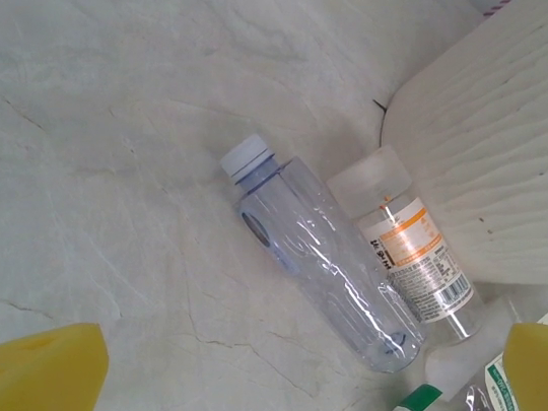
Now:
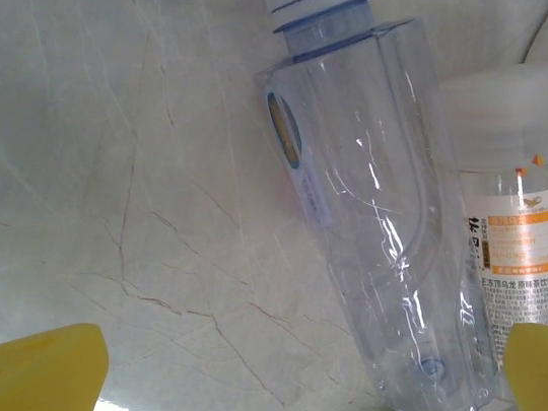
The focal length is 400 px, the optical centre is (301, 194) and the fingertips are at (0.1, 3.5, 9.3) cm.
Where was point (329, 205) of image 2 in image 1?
[295, 262]
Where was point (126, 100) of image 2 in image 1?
[174, 239]
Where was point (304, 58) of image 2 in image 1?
[252, 191]
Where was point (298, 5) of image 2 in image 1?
[242, 171]
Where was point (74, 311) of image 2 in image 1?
[175, 357]
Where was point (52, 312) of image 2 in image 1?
[164, 360]
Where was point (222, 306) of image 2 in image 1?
[253, 337]
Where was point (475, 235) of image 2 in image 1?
[379, 250]
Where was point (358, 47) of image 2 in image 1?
[273, 179]
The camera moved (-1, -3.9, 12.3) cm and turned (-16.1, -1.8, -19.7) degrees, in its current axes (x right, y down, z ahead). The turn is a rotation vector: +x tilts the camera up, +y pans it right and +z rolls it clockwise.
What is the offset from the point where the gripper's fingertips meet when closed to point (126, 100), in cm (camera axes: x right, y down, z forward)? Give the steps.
In image 1: (174, 239)
Lens distortion: small
Corrected for the turn = (174, 239) rotated by (16.1, 1.8, 19.7) degrees = (196, 84)
Shift in x = 196 - 126 = 70 px
Pixels from centre = 196 - 301 = -105 px
Depth = (focal length * move right - pixels from centre * move ahead) / shift = (400 * (-1) - (-105) * 12.3) / 70 = (-400 - (-1291.5)) / 70 = 891.5 / 70 = 12.7 cm
Right of the camera = (x - centre x) * depth / focal length = (126 - 301) * 12.7 / 400 = -5.6 cm
Down from the camera = (y - centre y) * depth / focal length = (100 - 194) * 12.7 / 400 = -3.0 cm
From the fingertips = (right, down, depth) - fingertips = (-5.6, -3.0, 12.7) - (0.1, 3.5, 9.3) = (-5.7, -6.5, 3.4) cm
Would closing now pinch that exact spot? no
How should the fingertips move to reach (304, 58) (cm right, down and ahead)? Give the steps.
In image 1: (252, 191)
Lens distortion: small
Corrected for the turn = (252, 191) rotated by (16.1, 1.8, 19.7) degrees = (286, 62)
Shift in x = 286 - 304 = -18 px
Pixels from centre = 286 - 301 = -15 px
Depth = (focal length * move right - pixels from centre * move ahead) / shift = (400 * (-1) - (-15) * 12.3) / (-18) = (-400 - (-184.5)) / (-18) = -215.5 / (-18) = 12.0 cm
Right of the camera = (x - centre x) * depth / focal length = (304 - 301) * 12.0 / 400 = 0.1 cm
Down from the camera = (y - centre y) * depth / focal length = (58 - 194) * 12.0 / 400 = -4.1 cm
From the fingertips = (right, down, depth) - fingertips = (0.1, -4.1, 12.0) - (0.1, 3.5, 9.3) = (0.0, -7.6, 2.7) cm
Would closing now pinch that exact spot? no
